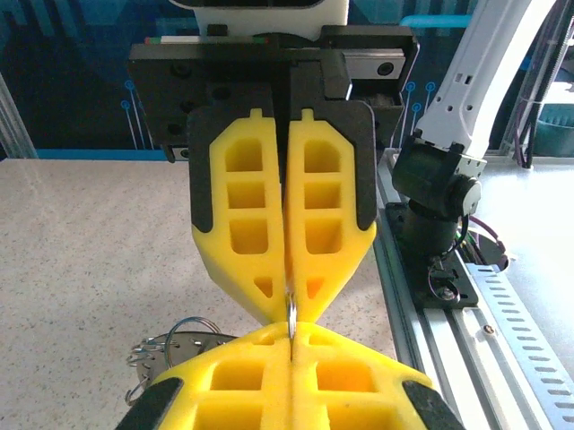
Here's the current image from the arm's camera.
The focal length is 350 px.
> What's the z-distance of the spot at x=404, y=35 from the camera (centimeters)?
12.2 cm
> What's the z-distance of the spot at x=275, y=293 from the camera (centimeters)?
9.7 cm
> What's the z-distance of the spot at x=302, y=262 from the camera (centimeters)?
9.8 cm
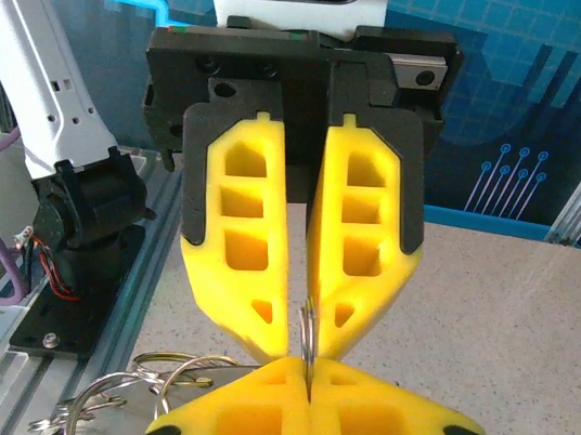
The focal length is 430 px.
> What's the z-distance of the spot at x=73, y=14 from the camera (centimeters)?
61.1 cm
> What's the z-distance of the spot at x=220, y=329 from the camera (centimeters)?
44.6 cm
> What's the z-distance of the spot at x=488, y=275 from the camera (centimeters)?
62.4 cm
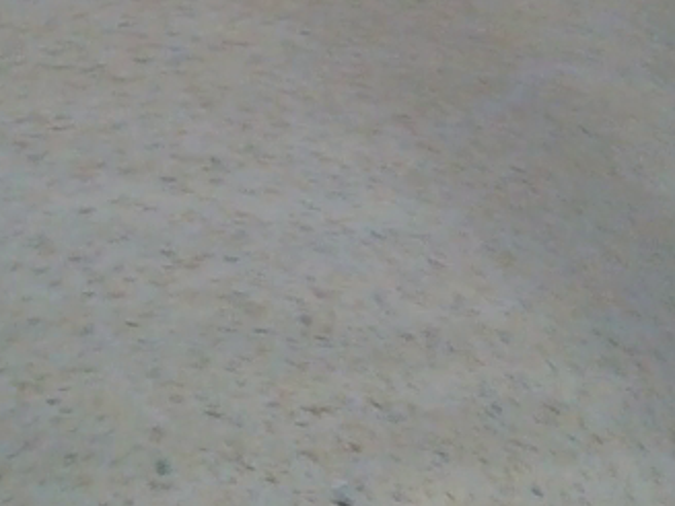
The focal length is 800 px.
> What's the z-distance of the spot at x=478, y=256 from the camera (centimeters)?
38.2 cm
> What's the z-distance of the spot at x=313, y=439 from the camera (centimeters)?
29.2 cm
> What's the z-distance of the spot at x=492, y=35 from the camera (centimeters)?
51.0 cm
